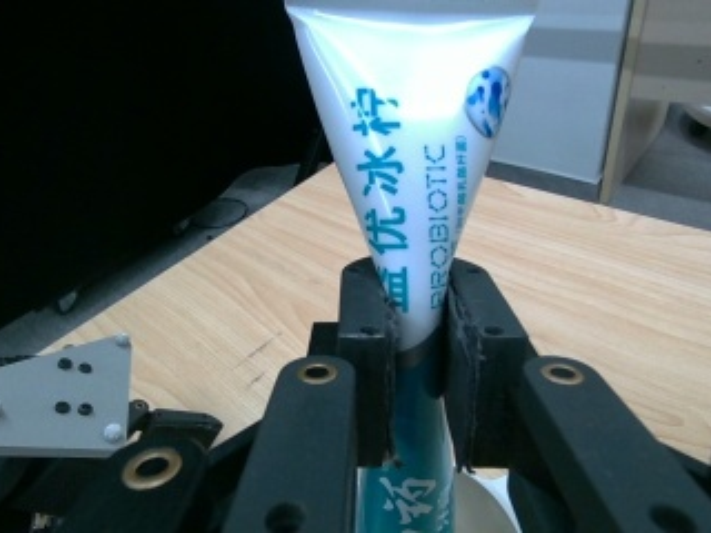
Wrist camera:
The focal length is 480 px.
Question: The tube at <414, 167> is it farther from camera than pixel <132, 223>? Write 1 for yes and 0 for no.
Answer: 0

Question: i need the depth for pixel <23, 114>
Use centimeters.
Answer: 115.2 centimeters

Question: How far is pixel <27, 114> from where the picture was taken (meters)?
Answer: 1.160 meters

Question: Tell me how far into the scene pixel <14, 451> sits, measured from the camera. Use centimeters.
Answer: 14.2 centimeters

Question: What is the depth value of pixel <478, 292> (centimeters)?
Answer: 8.8 centimeters

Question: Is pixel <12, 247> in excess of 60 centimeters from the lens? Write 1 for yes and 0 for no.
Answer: 1

